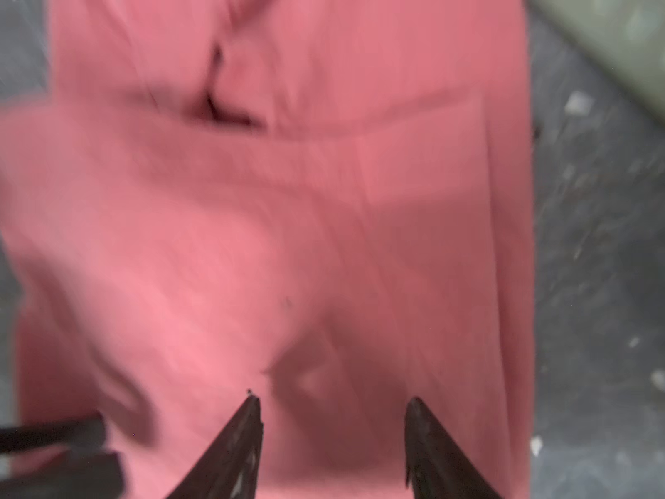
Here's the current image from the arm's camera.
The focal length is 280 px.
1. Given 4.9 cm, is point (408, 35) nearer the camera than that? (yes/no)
no
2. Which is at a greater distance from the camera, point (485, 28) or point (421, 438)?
point (485, 28)
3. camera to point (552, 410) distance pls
11.0 cm
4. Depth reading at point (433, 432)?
7.7 cm
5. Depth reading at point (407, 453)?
9.6 cm
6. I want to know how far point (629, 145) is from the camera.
11.1 cm
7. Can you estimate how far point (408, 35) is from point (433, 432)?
13.8 cm
